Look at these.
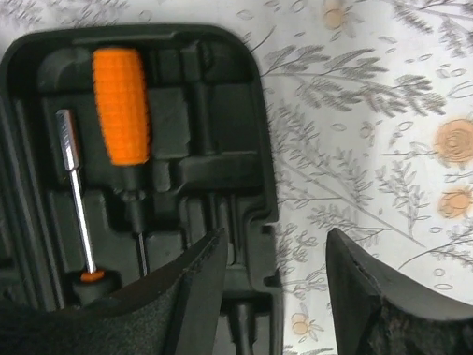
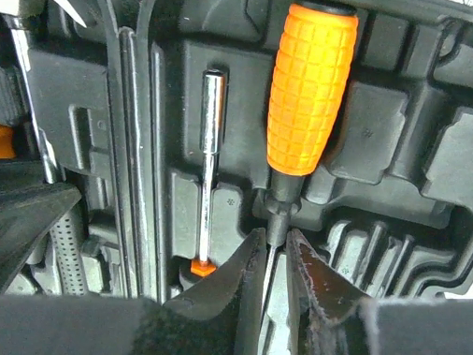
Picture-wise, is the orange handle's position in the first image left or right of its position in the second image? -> left
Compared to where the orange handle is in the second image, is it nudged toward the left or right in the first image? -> left
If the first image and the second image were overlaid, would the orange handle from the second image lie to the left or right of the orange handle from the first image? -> right
